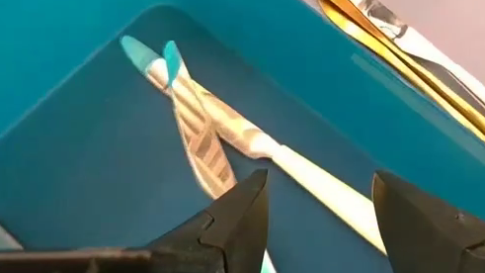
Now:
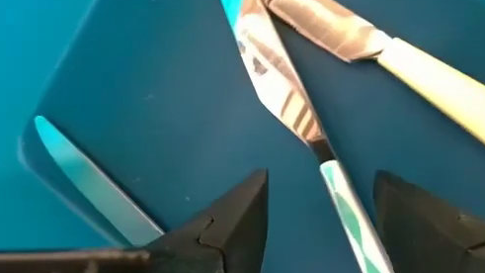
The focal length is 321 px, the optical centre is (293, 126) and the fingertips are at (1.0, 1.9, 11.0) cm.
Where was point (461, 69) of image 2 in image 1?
[323, 168]
